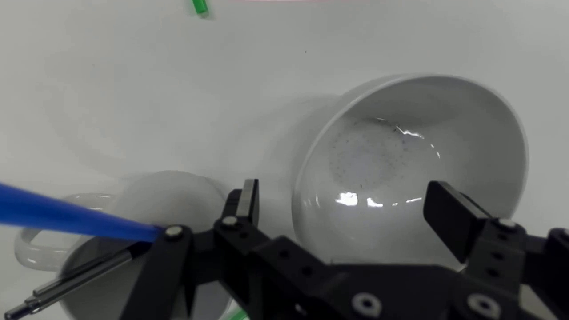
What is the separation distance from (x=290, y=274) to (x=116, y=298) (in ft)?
0.547

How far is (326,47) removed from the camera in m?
0.225

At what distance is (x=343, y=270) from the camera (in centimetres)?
8.4

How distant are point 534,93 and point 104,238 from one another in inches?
13.59

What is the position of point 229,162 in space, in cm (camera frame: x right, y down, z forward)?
(-4.1, 0.2, 24.7)

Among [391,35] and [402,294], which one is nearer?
[402,294]

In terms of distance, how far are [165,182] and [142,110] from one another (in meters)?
0.059

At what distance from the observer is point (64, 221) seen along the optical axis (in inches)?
3.45

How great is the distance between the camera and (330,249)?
274mm

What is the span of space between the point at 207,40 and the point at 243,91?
4.3 cm

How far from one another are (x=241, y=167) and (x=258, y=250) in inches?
6.33

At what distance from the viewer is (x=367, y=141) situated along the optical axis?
25.1 cm

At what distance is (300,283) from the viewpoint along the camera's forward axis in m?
0.079

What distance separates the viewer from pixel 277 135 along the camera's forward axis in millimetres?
244

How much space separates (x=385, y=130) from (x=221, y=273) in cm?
18.3

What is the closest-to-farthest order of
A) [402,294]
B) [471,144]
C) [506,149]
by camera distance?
[402,294] < [506,149] < [471,144]

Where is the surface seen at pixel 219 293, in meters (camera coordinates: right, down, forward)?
(-0.037, 0.083, 0.188)

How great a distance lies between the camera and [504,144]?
19.4 cm

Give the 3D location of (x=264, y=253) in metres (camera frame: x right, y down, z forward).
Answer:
(-0.005, 0.028, 0.091)

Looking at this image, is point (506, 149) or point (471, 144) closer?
point (506, 149)

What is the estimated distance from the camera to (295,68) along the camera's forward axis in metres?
0.228

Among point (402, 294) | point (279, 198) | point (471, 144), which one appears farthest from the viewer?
point (279, 198)

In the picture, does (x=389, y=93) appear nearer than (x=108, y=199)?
Yes
